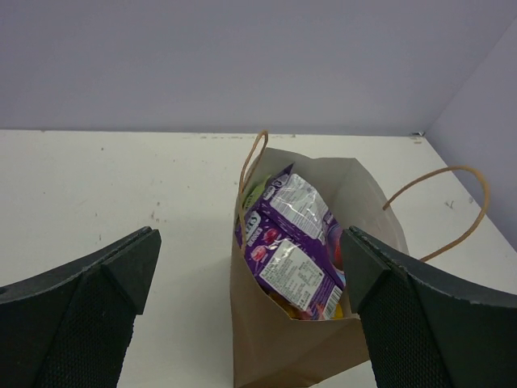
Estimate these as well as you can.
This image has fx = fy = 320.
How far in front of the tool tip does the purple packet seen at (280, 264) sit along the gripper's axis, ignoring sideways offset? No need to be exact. Approximately 8 cm.
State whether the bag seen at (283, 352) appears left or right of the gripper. It's right for the bag.
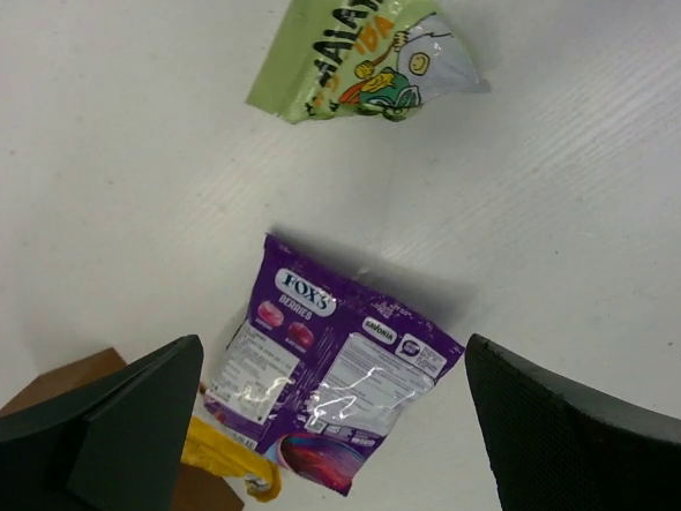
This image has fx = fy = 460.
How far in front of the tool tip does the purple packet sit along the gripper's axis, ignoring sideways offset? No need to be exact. Approximately 6 cm.
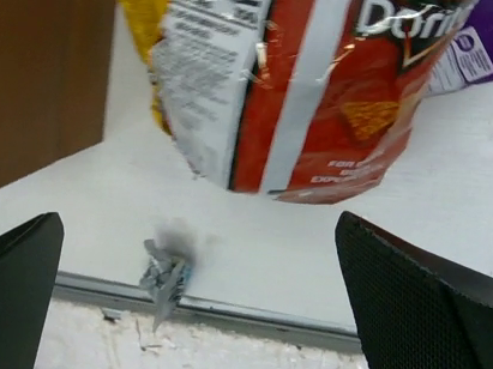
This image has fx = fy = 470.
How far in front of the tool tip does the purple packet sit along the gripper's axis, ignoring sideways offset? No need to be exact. Approximately 13 cm.
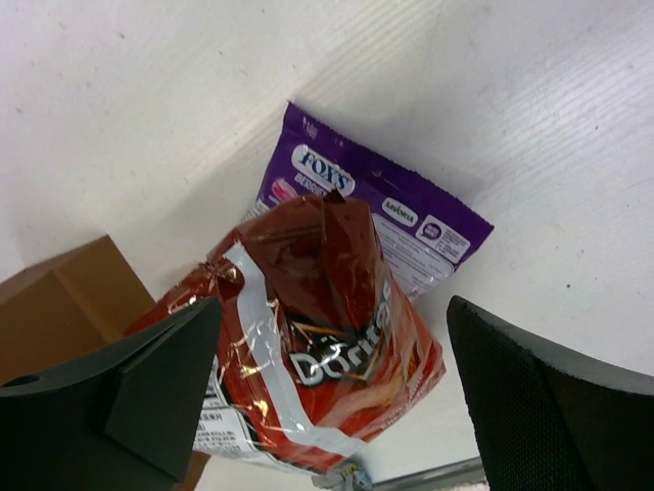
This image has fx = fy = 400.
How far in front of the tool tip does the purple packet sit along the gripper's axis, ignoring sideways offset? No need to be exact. Approximately 8 cm.
